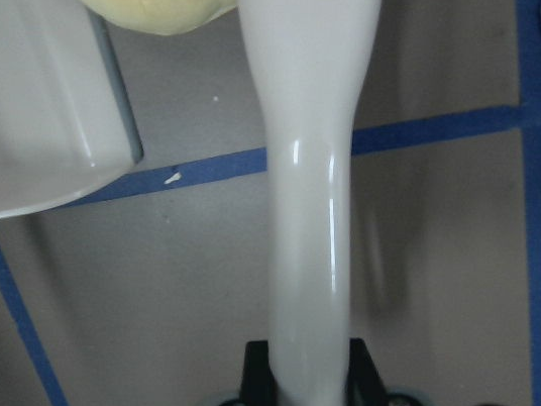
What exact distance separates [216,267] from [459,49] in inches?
5.10

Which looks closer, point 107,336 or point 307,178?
point 307,178

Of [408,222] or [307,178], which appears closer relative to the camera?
[307,178]

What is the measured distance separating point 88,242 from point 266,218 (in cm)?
8.2

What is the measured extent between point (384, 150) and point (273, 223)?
0.240 ft

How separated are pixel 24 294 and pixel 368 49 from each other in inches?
7.71

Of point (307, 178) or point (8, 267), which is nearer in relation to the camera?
point (307, 178)

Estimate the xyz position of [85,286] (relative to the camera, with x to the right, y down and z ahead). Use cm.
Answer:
(-8.7, 3.9, 21.9)

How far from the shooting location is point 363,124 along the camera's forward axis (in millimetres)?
178

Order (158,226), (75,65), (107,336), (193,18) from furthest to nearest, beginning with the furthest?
(107,336) → (158,226) → (75,65) → (193,18)

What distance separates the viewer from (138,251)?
8.21 inches

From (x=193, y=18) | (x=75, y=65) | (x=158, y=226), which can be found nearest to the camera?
(x=193, y=18)

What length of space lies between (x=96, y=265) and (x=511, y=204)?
7.02 inches

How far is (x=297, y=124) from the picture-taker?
4.67 inches

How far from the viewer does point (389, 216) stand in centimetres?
19.0

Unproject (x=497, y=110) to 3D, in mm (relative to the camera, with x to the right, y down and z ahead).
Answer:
(83, -34, 171)

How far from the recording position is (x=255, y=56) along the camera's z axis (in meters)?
0.122

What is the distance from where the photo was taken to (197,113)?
0.183m

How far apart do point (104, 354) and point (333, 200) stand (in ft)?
0.546

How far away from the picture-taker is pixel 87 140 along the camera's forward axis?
192mm

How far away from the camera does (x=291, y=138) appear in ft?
0.393

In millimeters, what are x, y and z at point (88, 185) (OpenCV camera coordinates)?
(-76, -7, 195)

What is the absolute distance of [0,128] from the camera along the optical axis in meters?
0.191
